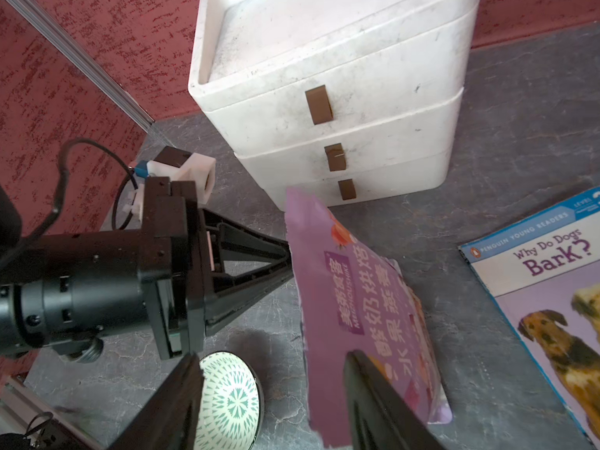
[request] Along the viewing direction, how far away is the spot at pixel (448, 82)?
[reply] approximately 10.3 in
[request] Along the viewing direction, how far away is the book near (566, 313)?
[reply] approximately 11.9 in
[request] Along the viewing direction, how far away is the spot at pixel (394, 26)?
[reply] approximately 8.4 in
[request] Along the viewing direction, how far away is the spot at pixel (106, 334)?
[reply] approximately 5.1 in
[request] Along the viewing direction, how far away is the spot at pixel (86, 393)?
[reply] approximately 17.9 in
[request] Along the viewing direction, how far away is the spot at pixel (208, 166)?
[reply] approximately 8.6 in
